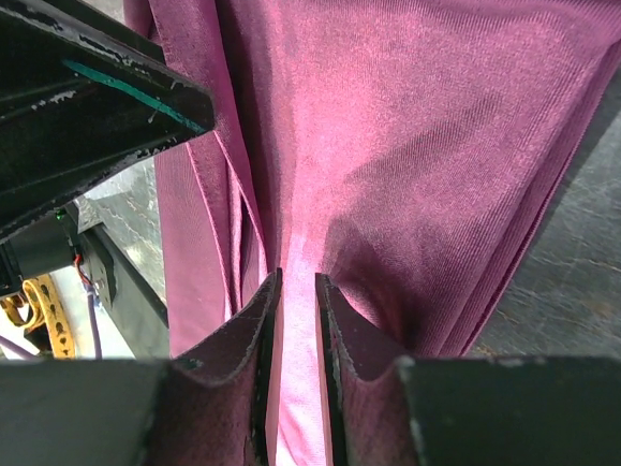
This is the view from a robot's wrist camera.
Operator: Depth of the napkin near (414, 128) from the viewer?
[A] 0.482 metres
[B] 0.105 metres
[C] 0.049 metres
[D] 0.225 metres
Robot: [B]
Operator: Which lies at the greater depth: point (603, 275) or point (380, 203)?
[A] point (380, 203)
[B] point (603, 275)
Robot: [A]
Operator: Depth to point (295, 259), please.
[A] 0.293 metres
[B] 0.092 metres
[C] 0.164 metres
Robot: [C]
